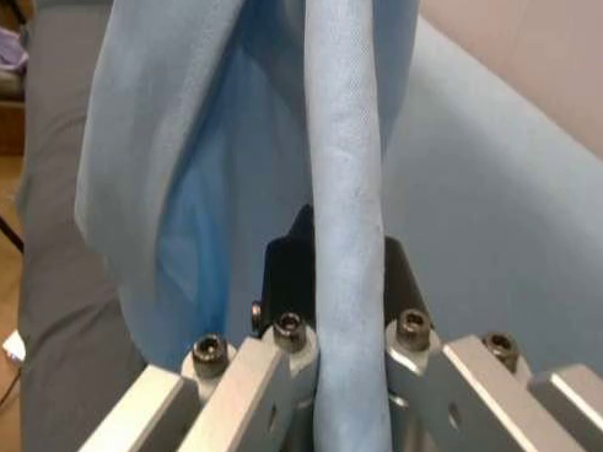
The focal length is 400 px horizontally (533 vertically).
### Between the surface at (548, 41) and the surface at (369, 165), which is at greater depth? Answer in a sentence.
The surface at (548, 41) is further.

### Estimate the distance between the camera and the shirt at (345, 186). In centimeters, please. Tell me briefly.
About 10.0 cm.

### The surface at (324, 381) and the surface at (386, 252): which of them is farther from the lens? Answer in a sentence.
The surface at (386, 252) is more distant.

### Guess how far the surface at (351, 294) is from the lens. In centimeters, please. Tell me briefly.
About 9.4 cm.

